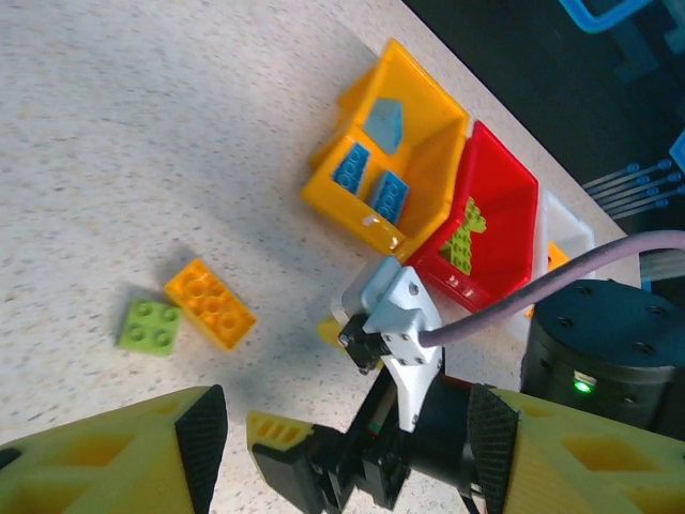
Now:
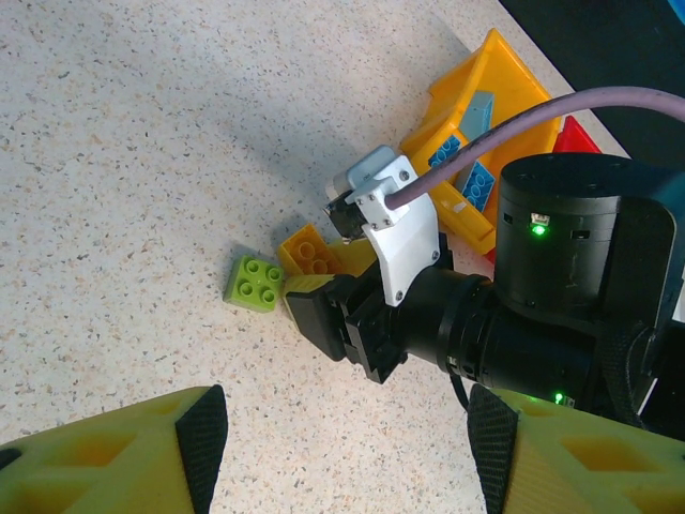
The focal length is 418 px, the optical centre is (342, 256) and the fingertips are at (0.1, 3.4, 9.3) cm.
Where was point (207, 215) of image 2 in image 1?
[89, 253]
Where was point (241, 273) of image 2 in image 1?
[131, 317]
